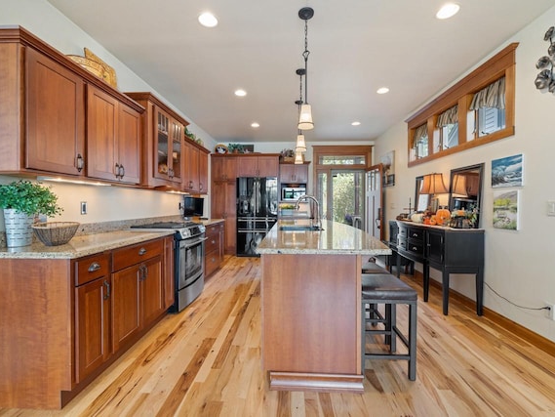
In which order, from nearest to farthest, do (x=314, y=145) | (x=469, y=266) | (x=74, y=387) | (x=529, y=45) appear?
(x=74, y=387) → (x=529, y=45) → (x=469, y=266) → (x=314, y=145)

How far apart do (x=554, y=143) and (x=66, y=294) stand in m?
3.55

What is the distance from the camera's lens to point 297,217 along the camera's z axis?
15.8 ft

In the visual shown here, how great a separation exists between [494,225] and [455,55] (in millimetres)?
1773

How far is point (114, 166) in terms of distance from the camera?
2.32 m

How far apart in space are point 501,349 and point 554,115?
189 centimetres

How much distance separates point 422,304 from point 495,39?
2785 millimetres

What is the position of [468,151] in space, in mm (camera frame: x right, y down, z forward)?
(2223, -658, 3211)

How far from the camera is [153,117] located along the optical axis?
9.44 ft

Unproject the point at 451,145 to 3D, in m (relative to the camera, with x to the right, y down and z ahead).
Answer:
(2.29, -0.82, 3.64)

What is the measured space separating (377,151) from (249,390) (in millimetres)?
5812

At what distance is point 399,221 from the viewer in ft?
13.7

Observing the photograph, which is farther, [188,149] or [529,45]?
[188,149]

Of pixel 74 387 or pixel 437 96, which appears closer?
pixel 74 387

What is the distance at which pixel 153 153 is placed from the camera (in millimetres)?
2880

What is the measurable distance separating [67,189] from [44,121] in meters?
0.71

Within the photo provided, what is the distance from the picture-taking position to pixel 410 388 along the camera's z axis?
68.2 inches

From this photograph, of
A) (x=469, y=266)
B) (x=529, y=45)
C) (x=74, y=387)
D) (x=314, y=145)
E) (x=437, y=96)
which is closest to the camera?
(x=74, y=387)

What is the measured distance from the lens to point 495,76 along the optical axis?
2.79m

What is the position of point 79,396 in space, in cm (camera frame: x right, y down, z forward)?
(-120, 114, 164)

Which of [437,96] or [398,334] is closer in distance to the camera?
[398,334]

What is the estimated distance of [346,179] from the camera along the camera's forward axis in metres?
6.69

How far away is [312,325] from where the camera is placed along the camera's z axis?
1.71 meters
